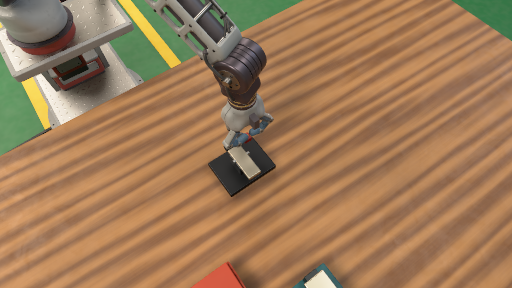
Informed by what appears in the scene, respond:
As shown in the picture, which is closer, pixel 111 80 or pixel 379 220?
pixel 379 220

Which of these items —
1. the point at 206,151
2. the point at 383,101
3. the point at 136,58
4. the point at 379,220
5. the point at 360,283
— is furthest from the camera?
the point at 136,58

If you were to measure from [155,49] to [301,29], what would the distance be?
4.239 feet

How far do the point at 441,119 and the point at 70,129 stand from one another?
1029 mm

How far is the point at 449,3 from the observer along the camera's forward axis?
3.914 feet

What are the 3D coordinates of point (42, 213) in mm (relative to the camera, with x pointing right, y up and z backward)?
(-518, -169, -841)

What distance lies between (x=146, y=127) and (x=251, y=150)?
0.303 m

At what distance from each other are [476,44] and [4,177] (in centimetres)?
142.0

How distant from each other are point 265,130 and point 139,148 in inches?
13.47

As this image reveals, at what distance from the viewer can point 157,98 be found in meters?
1.005

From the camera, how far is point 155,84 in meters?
1.030

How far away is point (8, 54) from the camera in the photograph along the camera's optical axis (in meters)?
0.954

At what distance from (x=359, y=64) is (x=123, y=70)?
3.837 feet

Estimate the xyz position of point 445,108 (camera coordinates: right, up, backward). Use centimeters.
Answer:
(53.7, 10.1, -98.2)

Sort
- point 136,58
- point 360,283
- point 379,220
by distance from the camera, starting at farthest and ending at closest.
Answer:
point 136,58 > point 379,220 > point 360,283

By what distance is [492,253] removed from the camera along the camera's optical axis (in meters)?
0.789

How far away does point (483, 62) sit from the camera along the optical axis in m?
1.064

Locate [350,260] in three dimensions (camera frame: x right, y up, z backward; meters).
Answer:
(0.214, -0.264, -0.783)

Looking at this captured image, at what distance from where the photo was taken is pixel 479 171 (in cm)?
88.7

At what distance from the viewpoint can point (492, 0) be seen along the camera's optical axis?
2.347 meters

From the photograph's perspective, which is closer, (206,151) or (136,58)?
(206,151)

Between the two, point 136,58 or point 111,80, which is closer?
point 111,80

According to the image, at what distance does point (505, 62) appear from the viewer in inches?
41.85
